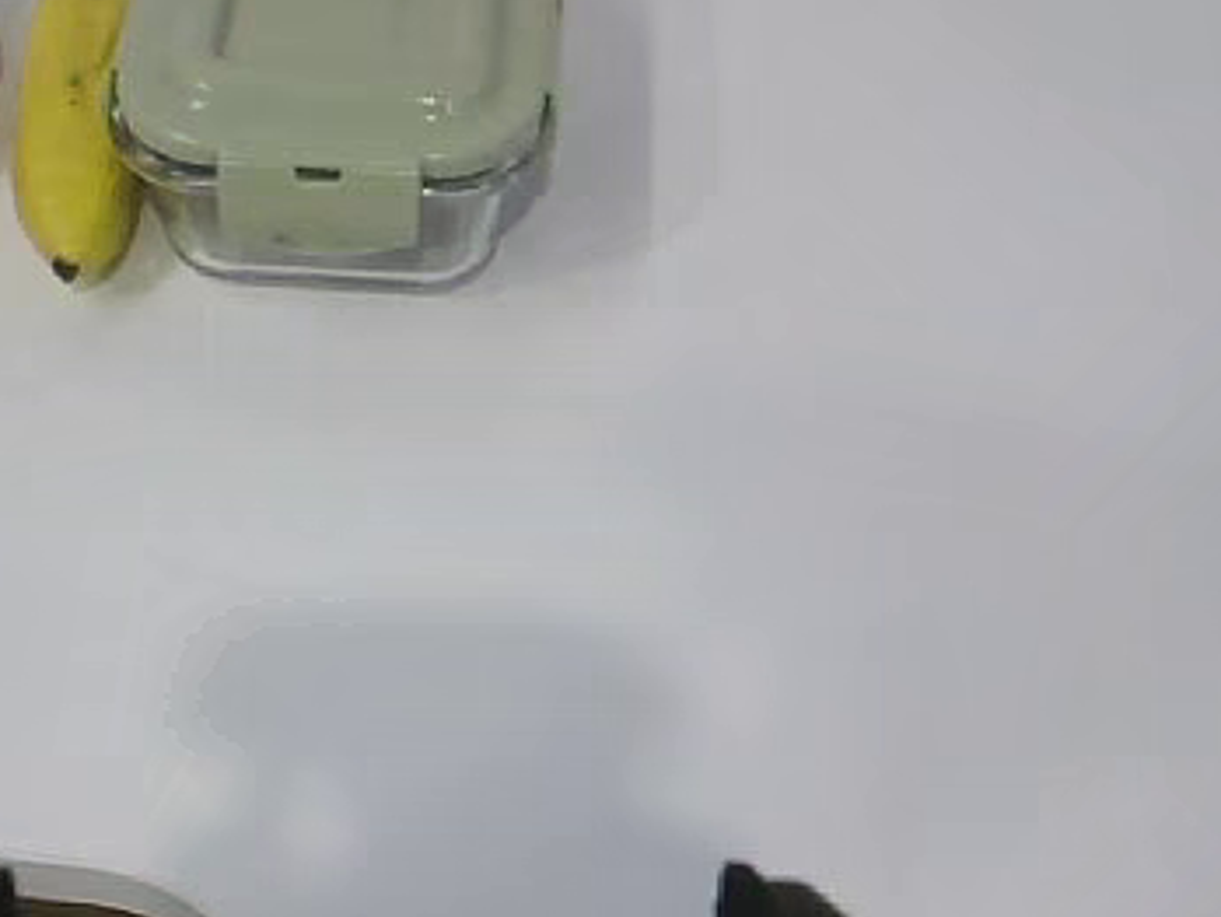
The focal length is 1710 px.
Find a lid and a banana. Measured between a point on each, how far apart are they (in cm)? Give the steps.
Lid: pixel (341, 19), depth ≈ 42.0 cm
Banana: pixel (75, 190), depth ≈ 43.5 cm
Gap across the image ≈ 7.7 cm
Depth gap = 43.5 − 42.0 = 1.5 cm
Total distance = √(gap across the image² + depth gap²) = √(7.7² + 1.5²) = 7.8 cm
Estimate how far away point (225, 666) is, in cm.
38.3
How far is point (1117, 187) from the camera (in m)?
0.488
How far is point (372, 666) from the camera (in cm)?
38.4
